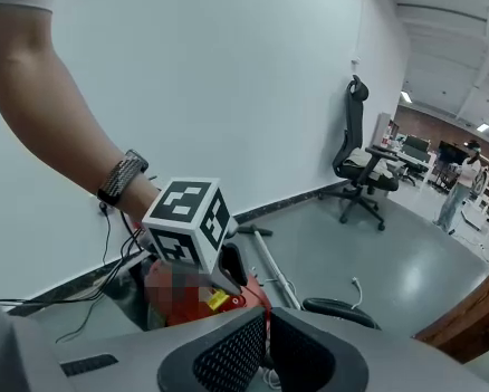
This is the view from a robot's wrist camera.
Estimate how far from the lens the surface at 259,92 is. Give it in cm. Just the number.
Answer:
83.2
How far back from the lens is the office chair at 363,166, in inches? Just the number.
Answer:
43.4
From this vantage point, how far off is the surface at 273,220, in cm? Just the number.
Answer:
122.6
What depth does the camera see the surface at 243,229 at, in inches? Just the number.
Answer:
42.7
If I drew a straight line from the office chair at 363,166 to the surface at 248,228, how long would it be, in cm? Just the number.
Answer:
98.2
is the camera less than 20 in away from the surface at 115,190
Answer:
Yes.
